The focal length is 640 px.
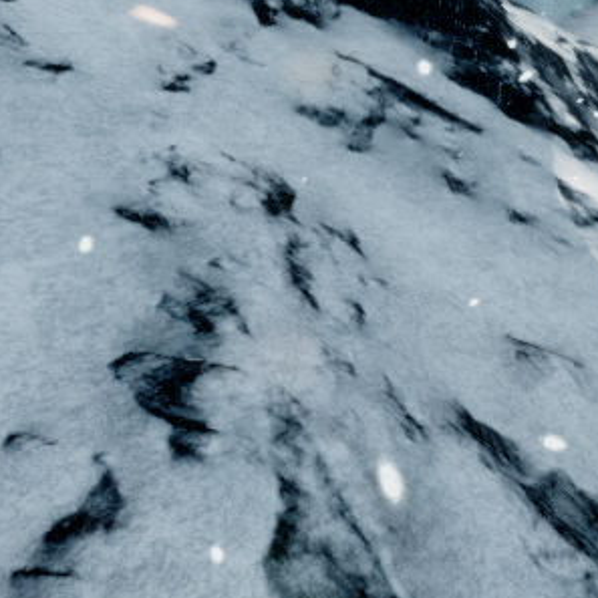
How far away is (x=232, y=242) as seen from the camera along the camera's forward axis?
470 cm

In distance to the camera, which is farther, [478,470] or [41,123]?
[41,123]

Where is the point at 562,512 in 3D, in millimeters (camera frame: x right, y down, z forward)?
(1572, 1227, 4106)

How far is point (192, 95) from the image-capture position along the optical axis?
6021 mm

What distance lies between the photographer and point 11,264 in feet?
12.8

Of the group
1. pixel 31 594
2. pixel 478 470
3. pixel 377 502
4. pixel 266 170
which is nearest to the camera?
pixel 31 594

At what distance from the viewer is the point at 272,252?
4.79m

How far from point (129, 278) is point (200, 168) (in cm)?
145

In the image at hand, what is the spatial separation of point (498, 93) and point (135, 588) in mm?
8225

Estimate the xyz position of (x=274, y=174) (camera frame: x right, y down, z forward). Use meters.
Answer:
(-0.22, -1.15, 5.71)

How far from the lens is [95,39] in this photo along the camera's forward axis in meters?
5.91

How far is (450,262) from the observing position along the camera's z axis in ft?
20.1

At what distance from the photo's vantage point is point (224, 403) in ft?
12.0

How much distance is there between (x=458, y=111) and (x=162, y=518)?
22.3ft

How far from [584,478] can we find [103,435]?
309cm

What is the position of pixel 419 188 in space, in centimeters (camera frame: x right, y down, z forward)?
(131, -123, 686)

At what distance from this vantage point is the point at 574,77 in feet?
38.6

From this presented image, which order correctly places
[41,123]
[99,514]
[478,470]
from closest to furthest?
[99,514] < [478,470] < [41,123]

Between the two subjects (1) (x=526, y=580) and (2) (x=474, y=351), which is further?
(2) (x=474, y=351)

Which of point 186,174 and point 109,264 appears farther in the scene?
point 186,174

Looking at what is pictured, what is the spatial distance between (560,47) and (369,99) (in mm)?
7360

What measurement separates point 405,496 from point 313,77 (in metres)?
5.24

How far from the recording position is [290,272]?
15.5ft
